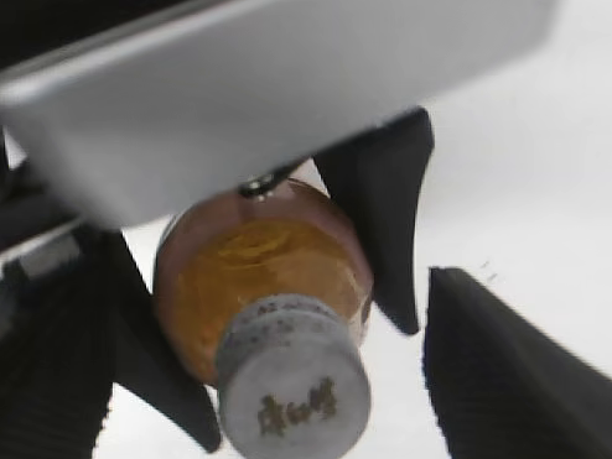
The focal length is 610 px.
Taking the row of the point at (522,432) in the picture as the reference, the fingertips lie above it.
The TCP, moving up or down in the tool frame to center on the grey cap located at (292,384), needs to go 0.7 cm down.
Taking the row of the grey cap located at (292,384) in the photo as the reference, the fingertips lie above it.
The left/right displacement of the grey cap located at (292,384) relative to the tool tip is 0.3 cm to the right.
